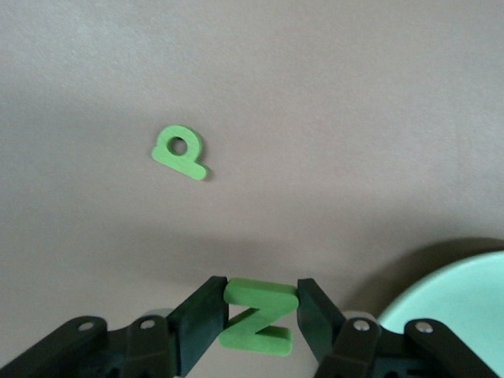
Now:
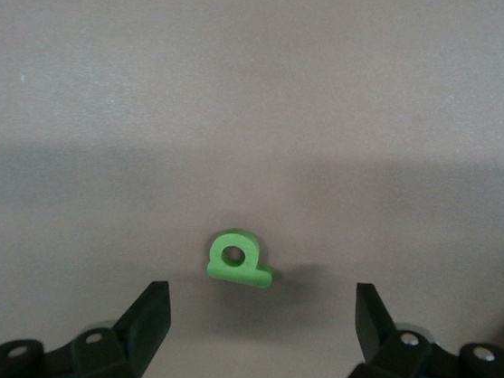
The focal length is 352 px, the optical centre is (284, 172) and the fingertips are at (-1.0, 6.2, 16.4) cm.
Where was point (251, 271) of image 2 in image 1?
[189, 163]
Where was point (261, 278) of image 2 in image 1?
[196, 170]
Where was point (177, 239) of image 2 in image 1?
[133, 121]
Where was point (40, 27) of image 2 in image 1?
out of view
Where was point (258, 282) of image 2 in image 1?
[193, 173]
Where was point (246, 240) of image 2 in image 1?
[192, 135]
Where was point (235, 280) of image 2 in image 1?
[174, 167]
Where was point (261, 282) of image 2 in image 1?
[196, 174]
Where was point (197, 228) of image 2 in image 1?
[153, 117]
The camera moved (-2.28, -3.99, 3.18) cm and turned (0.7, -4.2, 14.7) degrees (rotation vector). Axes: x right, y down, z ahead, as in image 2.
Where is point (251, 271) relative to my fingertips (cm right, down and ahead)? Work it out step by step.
Match in image 1: (189, 163)
Lens distortion: small
Corrected for the turn = (189, 163) rotated by (-0.7, 4.2, -14.7) degrees = (217, 188)
Disparity in y = 188 - 271 = -83 px
Pixels from centre = 188 - 172 = 16 px
Depth = (focal length × move down - pixels from centre × move ahead) / disparity = (352 × (-3.99) - 16 × 3.18) / (-83) = (-1404.48 - 50.88) / (-83) = -1455.36 / (-83) = 17.5 cm
Right of the camera = (x - centre x) × depth / focal length = (251 - 284) × 17.5 / 352 = -1.6 cm
Down from the camera = (y - centre y) × depth / focal length = (271 - 172) × 17.5 / 352 = 4.9 cm
From the fingertips = (right, down, depth) - fingertips = (-1.6, 4.9, 17.5) - (-1.0, 6.2, 16.4) = (-0.6, -1.3, 1.1) cm
Between the fingers? maybe
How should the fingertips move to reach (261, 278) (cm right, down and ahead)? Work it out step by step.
Match in image 1: (196, 170)
Lens distortion: small
Corrected for the turn = (196, 170) rotated by (-0.7, 4.2, -14.7) degrees = (226, 193)
Disparity in y = 193 - 278 = -85 px
Pixels from centre = 193 - 172 = 21 px
Depth = (focal length × move down - pixels from centre × move ahead) / disparity = (352 × (-3.99) - 21 × 3.18) / (-85) = (-1404.48 - 66.78) / (-85) = -1471.26 / (-85) = 17.3 cm
Right of the camera = (x - centre x) × depth / focal length = (261 - 284) × 17.3 / 352 = -1.1 cm
Down from the camera = (y - centre y) × depth / focal length = (278 - 172) × 17.3 / 352 = 5.2 cm
From the fingertips = (right, down, depth) - fingertips = (-1.1, 5.2, 17.3) - (-1.0, 6.2, 16.4) = (-0.1, -1.0, 0.9) cm
Between the fingers? maybe
